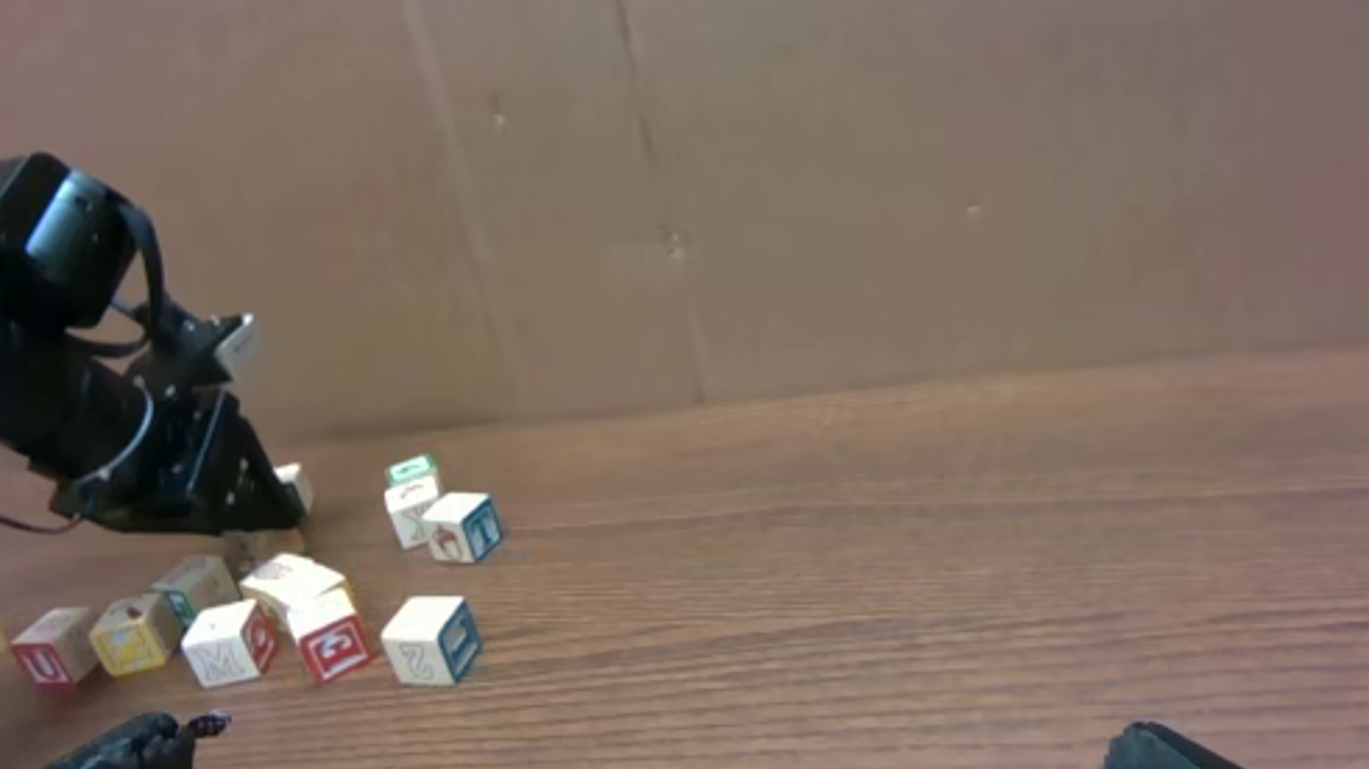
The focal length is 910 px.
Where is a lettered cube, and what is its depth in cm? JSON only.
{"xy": [54, 656], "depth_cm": 47.8}
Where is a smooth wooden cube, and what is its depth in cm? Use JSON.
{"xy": [135, 633], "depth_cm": 47.8}
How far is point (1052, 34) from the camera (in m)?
0.51
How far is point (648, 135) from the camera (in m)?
0.58
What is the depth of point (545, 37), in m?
0.57
